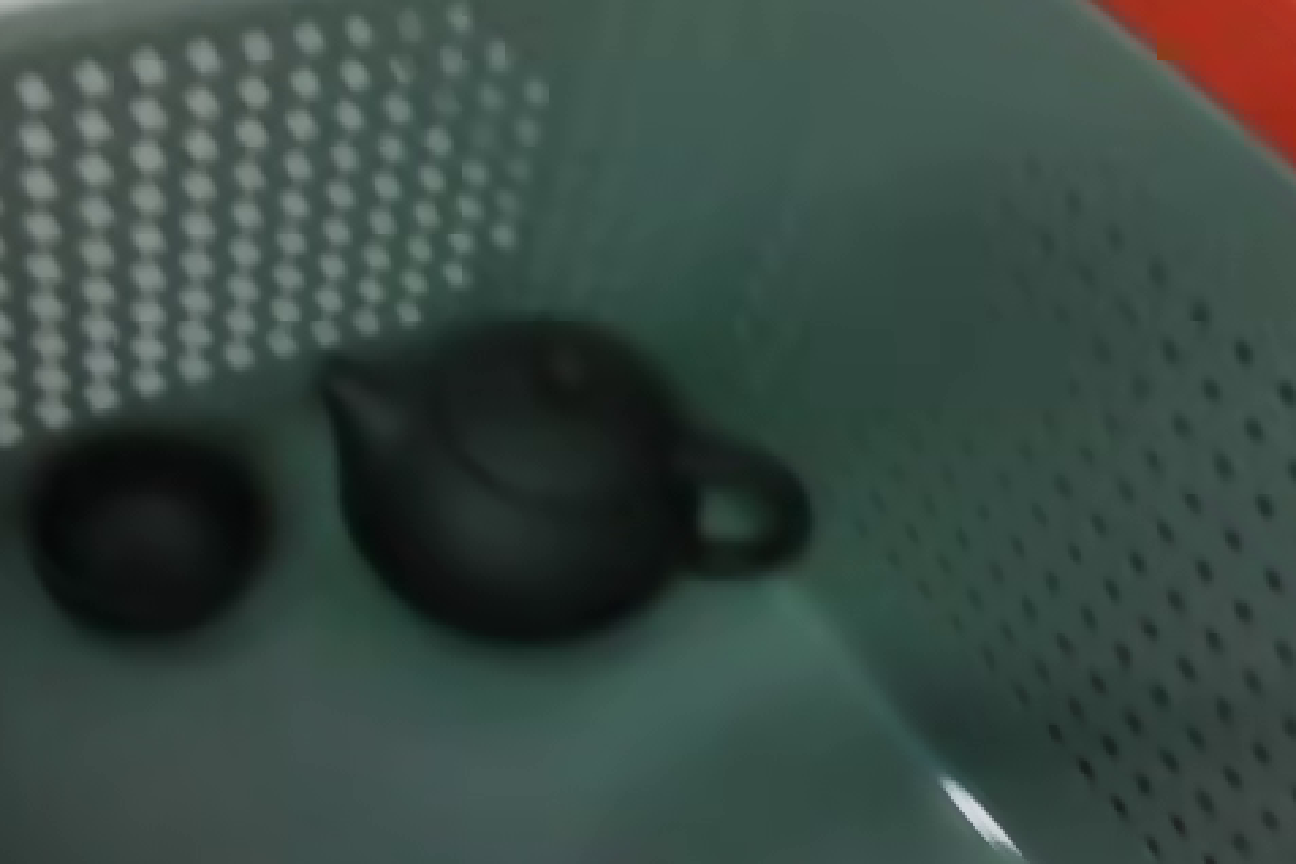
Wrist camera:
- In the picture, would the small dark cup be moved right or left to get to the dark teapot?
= right
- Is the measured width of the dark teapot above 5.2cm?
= Yes.
